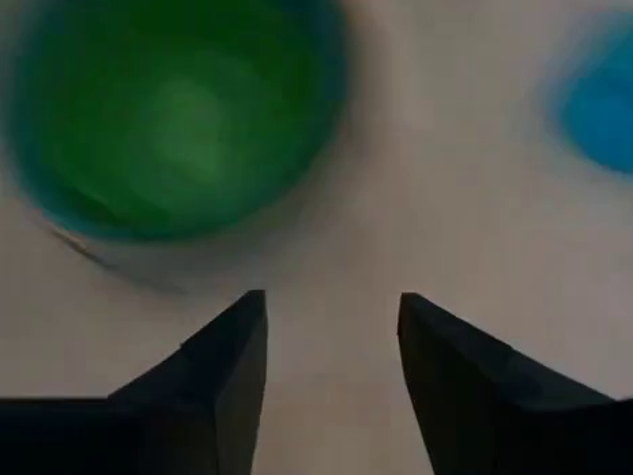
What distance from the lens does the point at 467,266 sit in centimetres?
29.3

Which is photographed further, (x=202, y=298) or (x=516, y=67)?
(x=516, y=67)

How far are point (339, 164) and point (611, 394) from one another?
0.221m

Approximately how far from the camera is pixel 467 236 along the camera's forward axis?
0.301 meters

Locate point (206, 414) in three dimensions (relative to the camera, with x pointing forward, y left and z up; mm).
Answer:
(57, 15, -23)

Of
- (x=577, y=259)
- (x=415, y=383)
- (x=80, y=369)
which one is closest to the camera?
(x=415, y=383)

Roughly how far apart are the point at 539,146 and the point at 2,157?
14.60 inches

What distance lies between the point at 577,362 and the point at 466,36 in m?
0.254

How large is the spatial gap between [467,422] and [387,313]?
0.203m

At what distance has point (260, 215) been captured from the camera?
281mm

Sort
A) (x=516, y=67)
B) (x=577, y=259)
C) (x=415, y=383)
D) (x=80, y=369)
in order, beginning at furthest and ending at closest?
(x=516, y=67), (x=577, y=259), (x=80, y=369), (x=415, y=383)

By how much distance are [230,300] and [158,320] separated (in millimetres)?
43

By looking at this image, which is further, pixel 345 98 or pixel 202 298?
pixel 345 98

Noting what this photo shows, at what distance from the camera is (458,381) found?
74mm

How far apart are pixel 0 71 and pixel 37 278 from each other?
0.493 feet

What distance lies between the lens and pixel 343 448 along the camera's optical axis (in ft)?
0.801

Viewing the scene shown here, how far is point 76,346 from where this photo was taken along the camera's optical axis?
23.7cm

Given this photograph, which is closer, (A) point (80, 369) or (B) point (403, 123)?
(A) point (80, 369)

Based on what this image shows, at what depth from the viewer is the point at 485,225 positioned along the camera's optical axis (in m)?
0.306

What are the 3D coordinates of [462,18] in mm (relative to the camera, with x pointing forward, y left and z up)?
(367, -118, 179)

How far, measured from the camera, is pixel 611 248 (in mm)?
317

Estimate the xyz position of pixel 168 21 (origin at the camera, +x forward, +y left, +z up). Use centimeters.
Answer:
(29.4, 10.2, 14.9)

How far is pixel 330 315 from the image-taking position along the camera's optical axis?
267 mm
